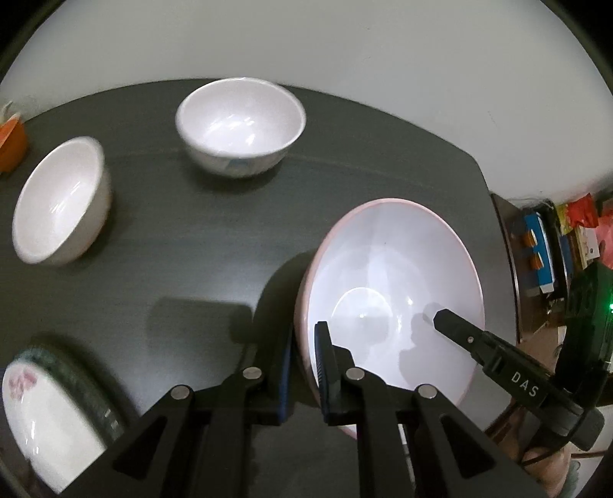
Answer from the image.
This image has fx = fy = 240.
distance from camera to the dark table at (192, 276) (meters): 0.168
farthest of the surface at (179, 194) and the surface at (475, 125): surface at (475, 125)
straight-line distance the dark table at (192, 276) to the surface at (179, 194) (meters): 0.072
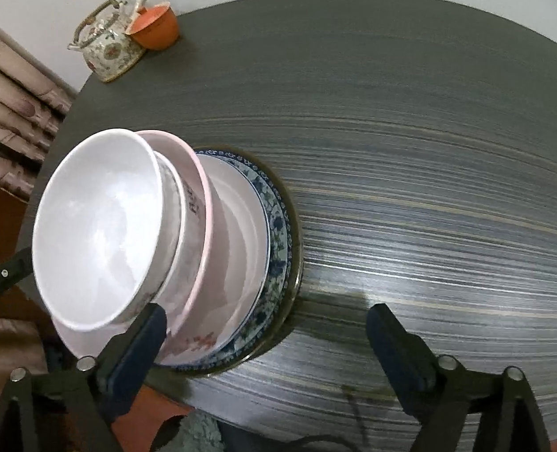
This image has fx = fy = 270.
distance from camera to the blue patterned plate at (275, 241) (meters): 0.184
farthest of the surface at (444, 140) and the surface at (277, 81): surface at (277, 81)
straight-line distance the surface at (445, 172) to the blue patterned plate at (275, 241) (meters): 0.150
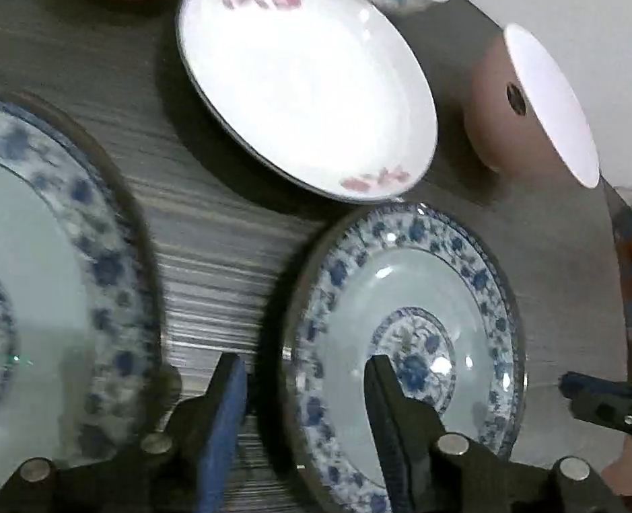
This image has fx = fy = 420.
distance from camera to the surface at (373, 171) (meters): 0.259
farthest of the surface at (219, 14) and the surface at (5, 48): surface at (219, 14)
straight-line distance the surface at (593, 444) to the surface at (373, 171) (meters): 0.451
